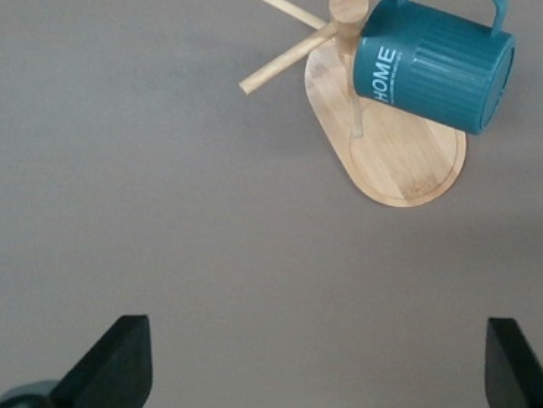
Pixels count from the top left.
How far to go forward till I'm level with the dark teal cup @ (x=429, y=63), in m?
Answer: 0.231 m
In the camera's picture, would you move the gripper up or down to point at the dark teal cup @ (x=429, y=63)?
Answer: up
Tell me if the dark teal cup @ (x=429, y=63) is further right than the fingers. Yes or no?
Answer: yes
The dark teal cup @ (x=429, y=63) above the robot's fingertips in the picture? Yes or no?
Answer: yes
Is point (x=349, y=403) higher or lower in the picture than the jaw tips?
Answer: lower
